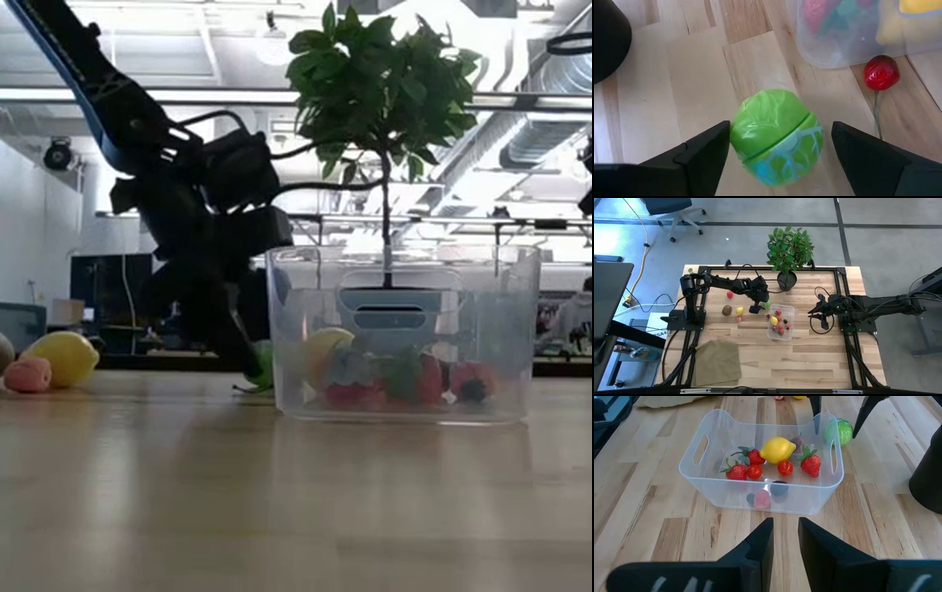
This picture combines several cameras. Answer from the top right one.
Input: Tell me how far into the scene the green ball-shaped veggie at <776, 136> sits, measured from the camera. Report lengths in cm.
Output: About 8.4 cm.
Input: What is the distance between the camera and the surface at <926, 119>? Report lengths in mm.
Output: Around 113 mm.
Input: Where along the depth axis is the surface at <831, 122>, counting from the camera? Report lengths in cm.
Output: I'd estimate 11.6 cm.
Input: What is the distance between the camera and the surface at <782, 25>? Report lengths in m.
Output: About 0.137 m from the camera.
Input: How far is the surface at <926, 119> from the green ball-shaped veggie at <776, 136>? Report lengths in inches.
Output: ~4.0 in
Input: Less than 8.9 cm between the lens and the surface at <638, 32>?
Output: No
